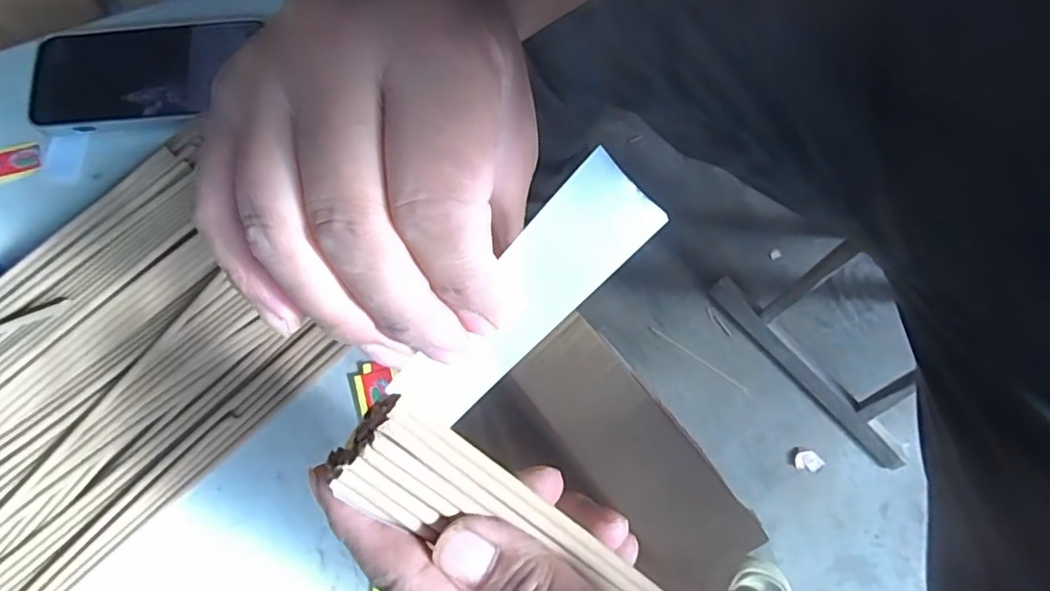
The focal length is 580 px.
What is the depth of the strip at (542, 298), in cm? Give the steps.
Endpoints: (636, 185), (414, 408)
Physical size ≈ 9.1 cm
Size in the image = √((636 - 414)² + (408 - 185)²) = 315 px
Distance from the camera = focal length · physical size / size in the image = 580 · 9.1 / 315 = 16.8 cm
